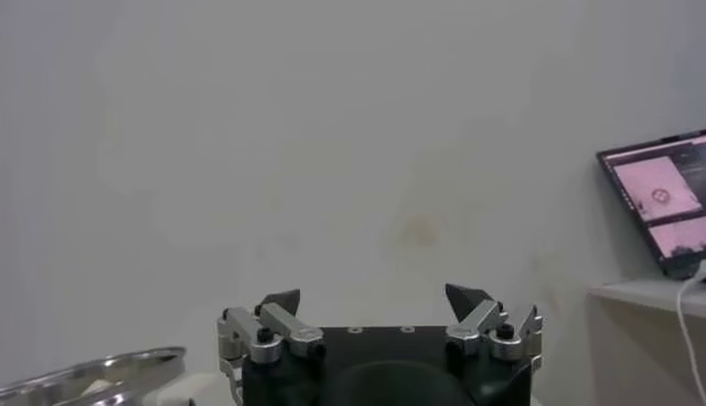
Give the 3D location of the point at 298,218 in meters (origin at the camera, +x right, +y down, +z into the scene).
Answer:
(-0.116, 0.019, 0.736)

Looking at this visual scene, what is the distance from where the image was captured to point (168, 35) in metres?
0.794

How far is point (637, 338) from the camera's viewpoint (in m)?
0.686

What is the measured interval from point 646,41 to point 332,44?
66.5 cm

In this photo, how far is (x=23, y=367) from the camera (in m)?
0.729

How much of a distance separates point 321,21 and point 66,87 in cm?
57.8

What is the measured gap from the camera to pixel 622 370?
68.0 cm

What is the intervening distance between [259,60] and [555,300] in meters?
0.779

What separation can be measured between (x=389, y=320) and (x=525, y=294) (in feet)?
0.884

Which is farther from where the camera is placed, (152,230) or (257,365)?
(152,230)

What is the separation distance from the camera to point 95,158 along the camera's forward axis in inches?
30.15

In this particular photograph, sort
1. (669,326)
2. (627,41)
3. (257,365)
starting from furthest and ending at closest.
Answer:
(627,41)
(669,326)
(257,365)

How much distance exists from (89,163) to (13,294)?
1.021 ft

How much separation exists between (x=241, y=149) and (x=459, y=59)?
0.497 meters

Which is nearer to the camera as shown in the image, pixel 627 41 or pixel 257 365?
pixel 257 365

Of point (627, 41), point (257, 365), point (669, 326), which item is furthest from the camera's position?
point (627, 41)

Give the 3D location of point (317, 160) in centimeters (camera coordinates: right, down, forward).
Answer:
(-8.0, -10.1, 75.0)

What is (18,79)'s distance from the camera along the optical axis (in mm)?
800

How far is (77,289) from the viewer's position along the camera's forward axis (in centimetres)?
74.7

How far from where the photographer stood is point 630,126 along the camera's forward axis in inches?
29.20

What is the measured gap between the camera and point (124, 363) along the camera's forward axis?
0.544m

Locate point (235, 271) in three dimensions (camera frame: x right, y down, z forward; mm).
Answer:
(-244, 126, 734)

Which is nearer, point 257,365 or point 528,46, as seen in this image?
point 257,365
